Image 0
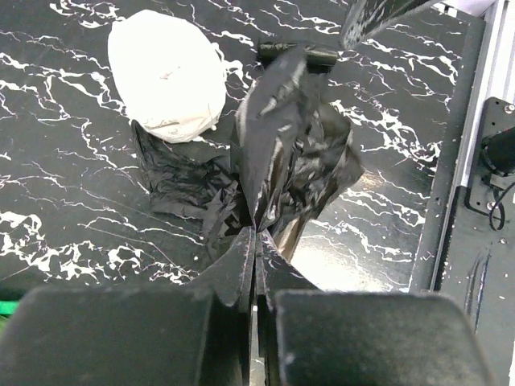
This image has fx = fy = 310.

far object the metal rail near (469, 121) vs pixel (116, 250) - The metal rail near (469, 121).
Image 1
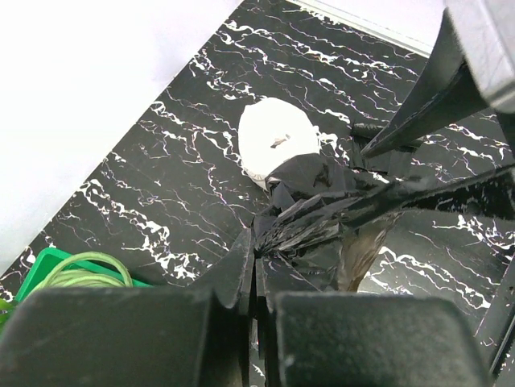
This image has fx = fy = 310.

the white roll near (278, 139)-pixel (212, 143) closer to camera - The white roll near (278, 139).
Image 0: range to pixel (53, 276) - 384 mm.
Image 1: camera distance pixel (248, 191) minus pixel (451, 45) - 443 mm.
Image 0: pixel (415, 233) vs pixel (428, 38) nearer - Pixel (415, 233).
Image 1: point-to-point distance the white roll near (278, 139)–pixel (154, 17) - 322 mm.
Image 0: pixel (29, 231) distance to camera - 391 mm.
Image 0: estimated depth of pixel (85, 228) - 400 mm.
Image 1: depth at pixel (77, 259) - 464 mm.
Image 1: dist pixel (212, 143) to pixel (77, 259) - 304 mm.
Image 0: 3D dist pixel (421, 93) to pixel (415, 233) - 232 mm.
